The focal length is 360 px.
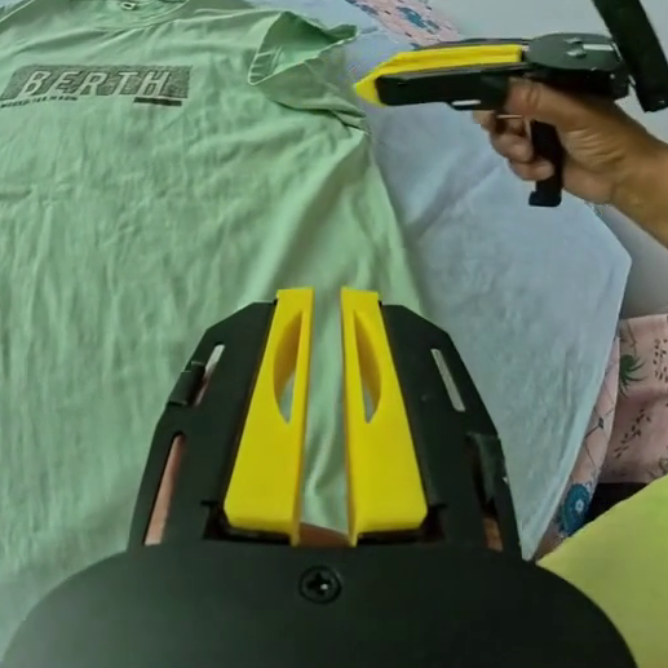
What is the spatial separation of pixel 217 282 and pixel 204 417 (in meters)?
0.25

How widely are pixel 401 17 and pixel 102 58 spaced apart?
724 millimetres

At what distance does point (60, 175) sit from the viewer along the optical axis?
0.29 meters

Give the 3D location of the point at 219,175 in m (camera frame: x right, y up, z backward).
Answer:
(-0.121, 0.166, -0.349)

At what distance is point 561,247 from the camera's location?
524mm

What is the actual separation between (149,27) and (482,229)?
1.958 ft

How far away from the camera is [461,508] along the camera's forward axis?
65 millimetres

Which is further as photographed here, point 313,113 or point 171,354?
point 313,113

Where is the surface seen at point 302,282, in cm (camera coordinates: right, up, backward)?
(-2.9, 4.8, -33.5)

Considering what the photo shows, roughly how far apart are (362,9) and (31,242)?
2.767ft

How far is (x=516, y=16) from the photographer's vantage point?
27.78 inches

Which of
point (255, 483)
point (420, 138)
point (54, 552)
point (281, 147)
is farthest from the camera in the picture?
point (420, 138)

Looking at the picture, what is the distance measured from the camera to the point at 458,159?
1.648ft

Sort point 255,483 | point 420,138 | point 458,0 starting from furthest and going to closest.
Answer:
1. point 458,0
2. point 420,138
3. point 255,483

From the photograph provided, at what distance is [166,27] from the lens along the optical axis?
404mm

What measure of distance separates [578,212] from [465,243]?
0.35 meters

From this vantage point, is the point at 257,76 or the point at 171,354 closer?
the point at 171,354

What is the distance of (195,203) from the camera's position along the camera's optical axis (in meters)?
0.33

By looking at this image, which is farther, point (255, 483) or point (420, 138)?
point (420, 138)

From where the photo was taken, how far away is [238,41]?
434 mm

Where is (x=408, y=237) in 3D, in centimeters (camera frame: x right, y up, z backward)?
(8.7, 11.1, -40.7)

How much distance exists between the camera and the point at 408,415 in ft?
0.27

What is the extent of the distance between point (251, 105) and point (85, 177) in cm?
22.4
